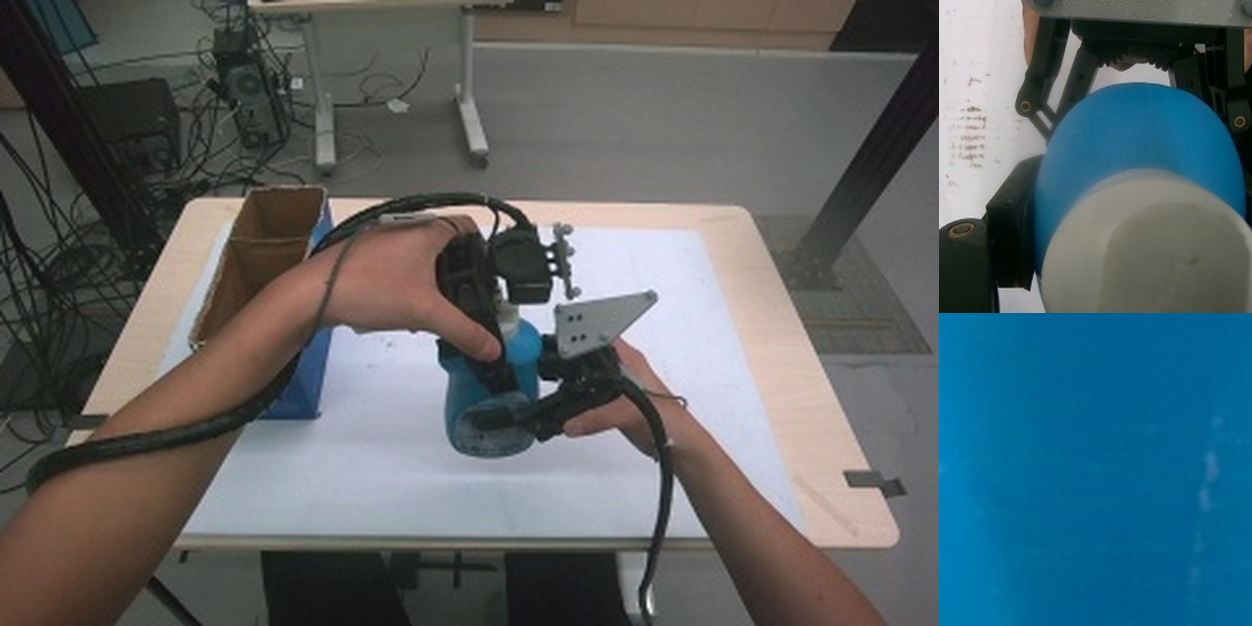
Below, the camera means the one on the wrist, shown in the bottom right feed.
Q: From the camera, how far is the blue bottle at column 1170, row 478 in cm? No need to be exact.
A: 4
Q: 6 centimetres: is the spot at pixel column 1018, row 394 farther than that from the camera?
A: No.
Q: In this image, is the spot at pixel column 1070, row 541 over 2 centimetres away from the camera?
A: Yes.
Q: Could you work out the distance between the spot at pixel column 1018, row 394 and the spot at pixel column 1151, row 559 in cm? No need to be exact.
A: 2
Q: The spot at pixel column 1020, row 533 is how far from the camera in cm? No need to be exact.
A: 4
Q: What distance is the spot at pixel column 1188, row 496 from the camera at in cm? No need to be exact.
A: 4
